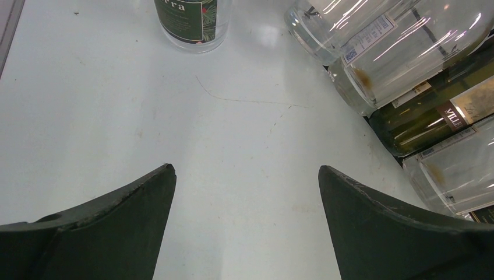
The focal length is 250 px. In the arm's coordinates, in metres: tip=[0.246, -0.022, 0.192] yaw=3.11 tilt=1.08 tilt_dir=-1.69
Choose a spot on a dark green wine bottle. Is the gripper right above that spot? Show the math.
Dark green wine bottle: at (410, 126)
Spot straight below the gripper: (223, 181)
Gap right in the picture ≈ 0.228 m
Gap up in the picture ≈ 0.064 m
Picture right, in the arm's axes = (cos(yaw), sin(yaw)) = (cos(3.11), sin(3.11)) = (-1.000, 0.032)
Picture up, in the arm's axes = (-sin(yaw), cos(yaw)) = (-0.032, -1.000)
Move = gap right × picture right + gap up × picture up = 0.228 × (-1.000, 0.032) + 0.064 × (-0.032, -1.000) = (-0.230, -0.057) m
Goal = tip + move = (0.246, -0.022) + (-0.230, -0.057) = (0.016, -0.079) m
Length of the move = √((-0.230)² + (-0.057)²) = 0.237 m
Lined up (within 0.02 m)? 0.237 ≥ 0.02, so no
